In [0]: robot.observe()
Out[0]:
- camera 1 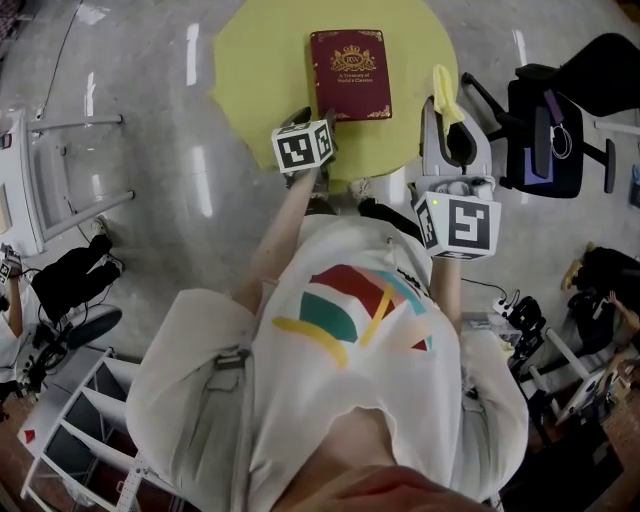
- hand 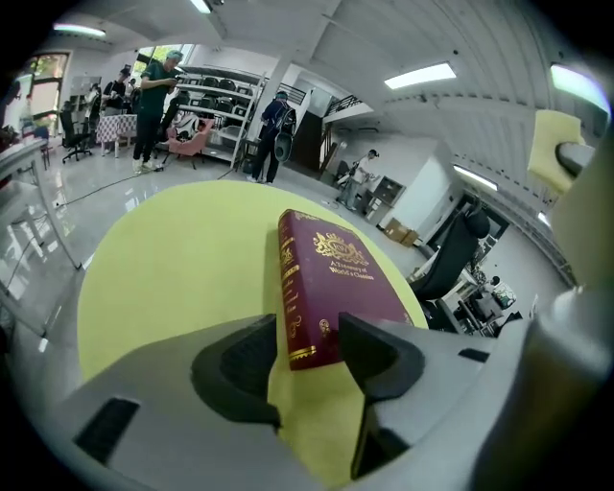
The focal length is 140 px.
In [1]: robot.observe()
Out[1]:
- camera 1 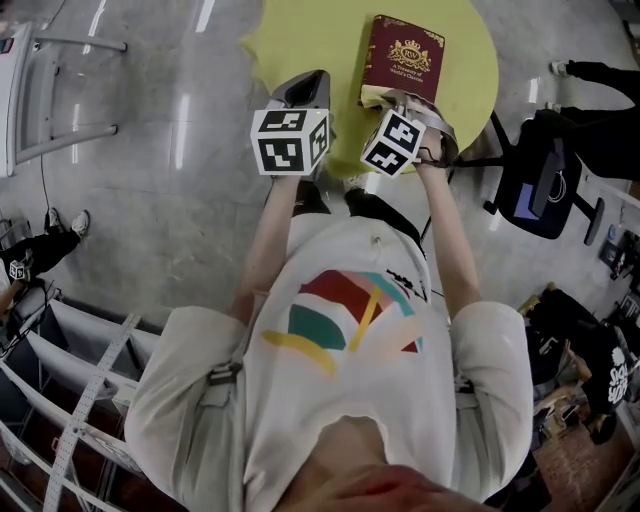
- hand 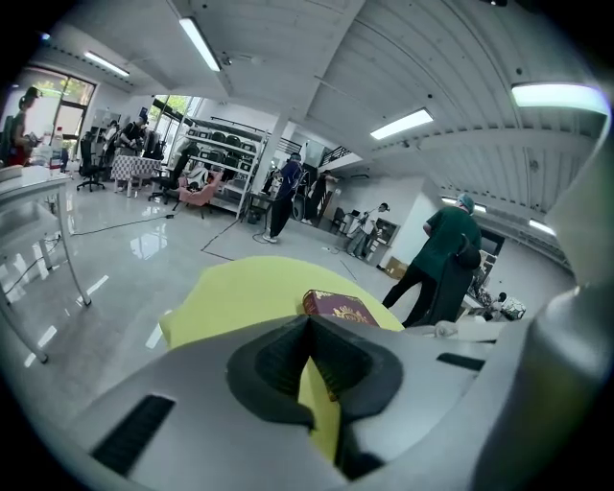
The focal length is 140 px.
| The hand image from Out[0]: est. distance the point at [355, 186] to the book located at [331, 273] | 4.01 m |
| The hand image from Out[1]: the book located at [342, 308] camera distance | 0.31 m |
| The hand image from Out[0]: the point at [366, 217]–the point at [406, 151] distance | 2.20 m |
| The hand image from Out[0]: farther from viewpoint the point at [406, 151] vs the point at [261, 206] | the point at [406, 151] |
